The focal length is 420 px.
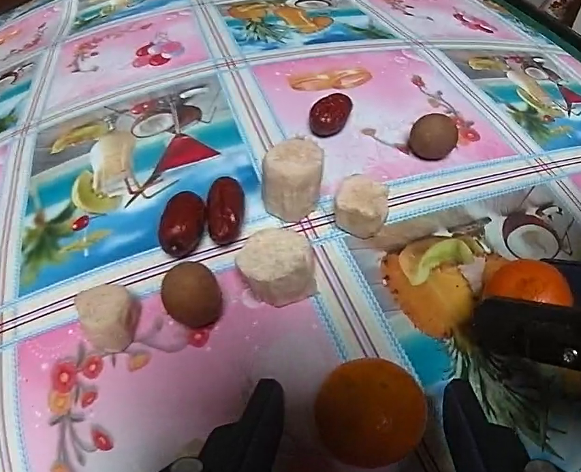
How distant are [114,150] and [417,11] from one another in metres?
0.29

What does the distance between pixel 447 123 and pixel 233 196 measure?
0.11 m

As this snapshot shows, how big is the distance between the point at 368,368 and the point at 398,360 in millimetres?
29

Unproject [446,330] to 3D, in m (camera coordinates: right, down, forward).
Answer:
(0.055, 0.033, 0.138)

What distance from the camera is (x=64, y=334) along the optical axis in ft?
0.46

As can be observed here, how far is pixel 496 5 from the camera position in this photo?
0.38 m

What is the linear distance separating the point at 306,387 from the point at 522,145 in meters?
0.18

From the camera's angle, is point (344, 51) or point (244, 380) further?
point (344, 51)

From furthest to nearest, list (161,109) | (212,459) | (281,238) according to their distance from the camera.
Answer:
1. (161,109)
2. (281,238)
3. (212,459)

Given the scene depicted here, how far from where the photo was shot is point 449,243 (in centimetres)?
16.4

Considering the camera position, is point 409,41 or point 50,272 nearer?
point 50,272

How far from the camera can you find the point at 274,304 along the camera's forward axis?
14.5 centimetres

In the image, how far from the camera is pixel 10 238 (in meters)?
0.17

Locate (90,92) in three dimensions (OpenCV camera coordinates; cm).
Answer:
(-13.6, -9.8, 24.7)

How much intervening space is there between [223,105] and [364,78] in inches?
3.46

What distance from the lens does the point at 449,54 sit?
0.905ft

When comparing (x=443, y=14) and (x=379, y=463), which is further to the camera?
(x=443, y=14)

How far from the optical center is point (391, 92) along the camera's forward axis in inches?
9.32

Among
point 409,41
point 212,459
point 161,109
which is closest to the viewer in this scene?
point 212,459

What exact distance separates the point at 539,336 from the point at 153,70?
267 millimetres

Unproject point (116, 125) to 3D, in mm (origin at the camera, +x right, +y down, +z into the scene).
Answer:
(-100, -64, 219)

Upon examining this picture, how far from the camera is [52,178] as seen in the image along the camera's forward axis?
195 millimetres

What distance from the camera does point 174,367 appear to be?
0.434 feet
